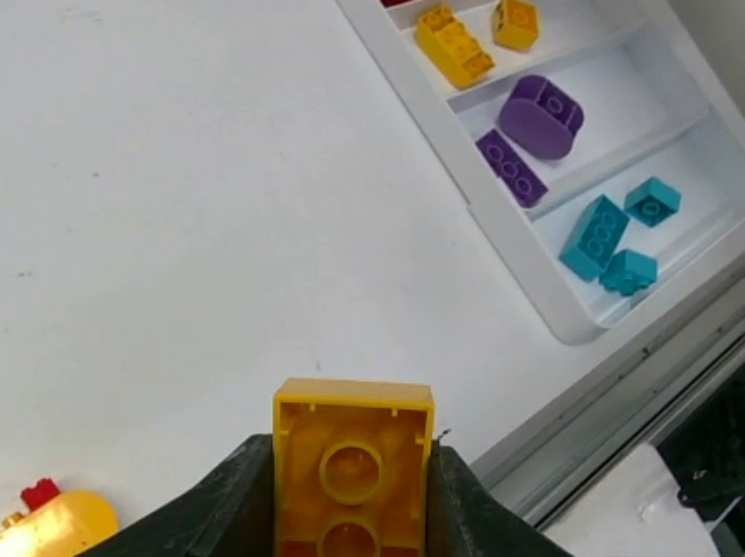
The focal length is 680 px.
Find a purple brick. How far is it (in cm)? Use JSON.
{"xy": [501, 155], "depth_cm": 50.7}
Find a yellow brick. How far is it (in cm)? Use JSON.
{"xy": [514, 25], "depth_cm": 55.3}
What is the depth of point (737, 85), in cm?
72.0
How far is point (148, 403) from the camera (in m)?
0.390
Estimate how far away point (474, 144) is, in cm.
50.0
